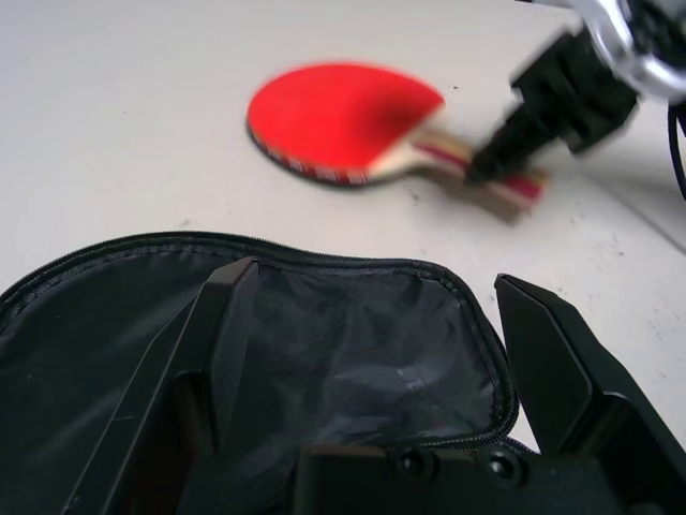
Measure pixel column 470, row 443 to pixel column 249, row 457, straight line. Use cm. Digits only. 10.5
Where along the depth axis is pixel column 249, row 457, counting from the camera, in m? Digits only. 0.198
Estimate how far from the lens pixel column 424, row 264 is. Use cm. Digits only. 26.3
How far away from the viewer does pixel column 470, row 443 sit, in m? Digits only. 0.203
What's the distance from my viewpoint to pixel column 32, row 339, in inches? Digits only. 8.9
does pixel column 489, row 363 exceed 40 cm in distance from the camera No.
